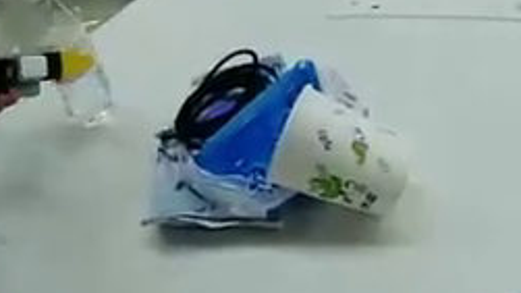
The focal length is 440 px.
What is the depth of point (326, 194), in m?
0.266
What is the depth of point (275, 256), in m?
0.279
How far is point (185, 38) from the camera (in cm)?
61.7
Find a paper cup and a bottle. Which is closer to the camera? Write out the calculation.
Paper cup: pixel (335, 158), depth ≈ 25.5 cm
Bottle: pixel (86, 96), depth ≈ 45.2 cm
Depths: 25.5 < 45.2
Closer: paper cup
